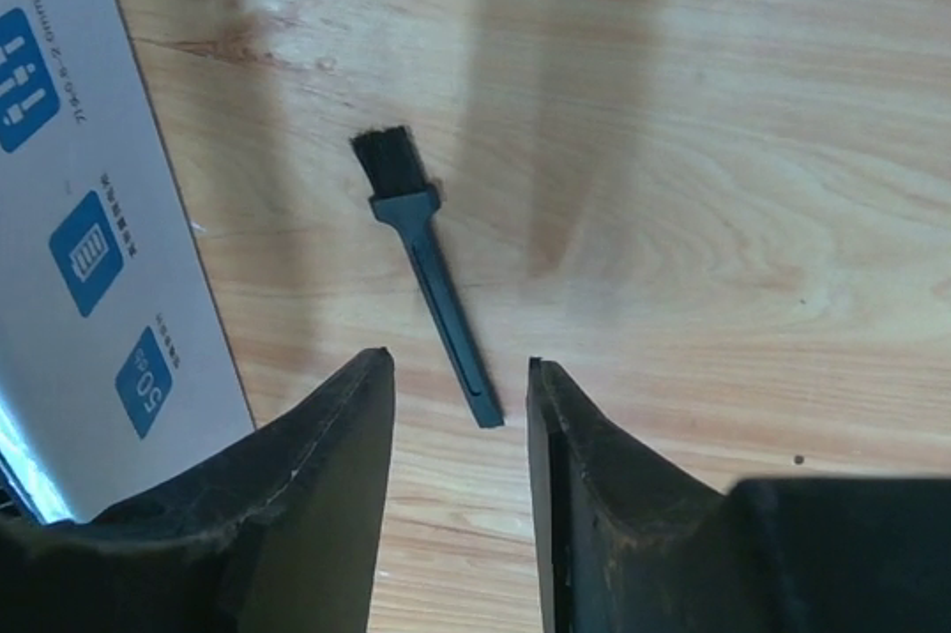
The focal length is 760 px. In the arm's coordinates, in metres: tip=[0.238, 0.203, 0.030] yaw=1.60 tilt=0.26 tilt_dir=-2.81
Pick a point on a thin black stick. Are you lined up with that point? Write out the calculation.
Thin black stick: pixel (426, 273)
Where the gripper would land: (465, 316)
Error right in the picture ≈ -0.008 m
Error up in the picture ≈ 0.011 m
Picture right, in the arm's axes = (cos(yaw), sin(yaw)) = (cos(1.60), sin(1.60)) = (-0.029, 1.000)
Picture up, in the arm's axes = (-sin(yaw), cos(yaw)) = (-1.000, -0.029)
Move = error right × picture right + error up × picture up = -0.008 × (-0.029, 1.000) + 0.011 × (-1.000, -0.029) = (-0.011, -0.008) m
Goal = tip + move = (0.238, 0.203) + (-0.011, -0.008) = (0.227, 0.195) m
Distance to move = √((-0.011)² + (-0.008)²) = 0.014 m
Lined up (within 0.02 m)? 0.014 < 0.02, so yes
